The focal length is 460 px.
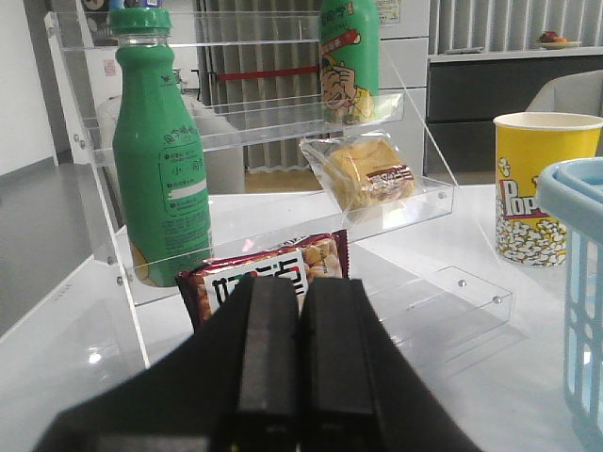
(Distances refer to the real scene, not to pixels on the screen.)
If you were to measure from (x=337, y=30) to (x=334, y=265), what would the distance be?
0.247 metres

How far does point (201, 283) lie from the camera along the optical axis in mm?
328

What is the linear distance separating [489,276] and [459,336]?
0.470ft

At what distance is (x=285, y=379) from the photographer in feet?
0.256

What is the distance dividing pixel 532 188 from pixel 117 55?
1.568 feet

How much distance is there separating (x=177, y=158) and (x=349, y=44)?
0.739 ft

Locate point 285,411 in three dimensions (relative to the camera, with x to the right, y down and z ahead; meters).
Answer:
(-0.003, 0.032, 0.071)

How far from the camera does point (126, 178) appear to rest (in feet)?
1.116

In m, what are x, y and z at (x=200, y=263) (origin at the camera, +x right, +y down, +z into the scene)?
(-0.079, 0.045, 0.360)

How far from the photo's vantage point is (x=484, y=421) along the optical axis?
1.160 ft

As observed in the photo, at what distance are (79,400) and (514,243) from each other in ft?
1.700

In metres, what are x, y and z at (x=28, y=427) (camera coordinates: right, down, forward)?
(-0.219, 0.178, 0.372)

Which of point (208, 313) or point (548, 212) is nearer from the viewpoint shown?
point (548, 212)

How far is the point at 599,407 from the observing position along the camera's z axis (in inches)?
11.65

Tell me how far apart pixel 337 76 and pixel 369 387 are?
17.53 inches

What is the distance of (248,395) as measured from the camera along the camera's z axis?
7.3cm

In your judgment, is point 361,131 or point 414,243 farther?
point 414,243

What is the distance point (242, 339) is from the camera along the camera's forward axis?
0.087 m

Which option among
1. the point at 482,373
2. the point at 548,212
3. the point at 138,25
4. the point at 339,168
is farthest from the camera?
the point at 339,168

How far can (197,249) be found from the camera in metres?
0.368

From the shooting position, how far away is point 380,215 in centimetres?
46.3

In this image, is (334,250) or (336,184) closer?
(334,250)

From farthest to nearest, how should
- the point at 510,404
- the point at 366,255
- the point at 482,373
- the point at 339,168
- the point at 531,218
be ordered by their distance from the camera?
the point at 366,255, the point at 531,218, the point at 339,168, the point at 482,373, the point at 510,404
